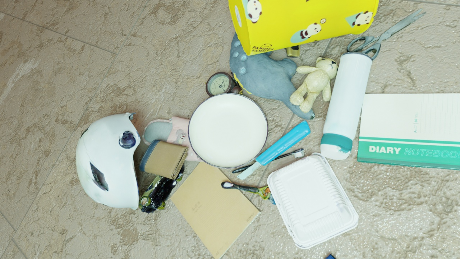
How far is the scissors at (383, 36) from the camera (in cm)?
72.8
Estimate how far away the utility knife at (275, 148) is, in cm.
74.7
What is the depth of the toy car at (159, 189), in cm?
84.7
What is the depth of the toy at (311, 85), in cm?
72.6
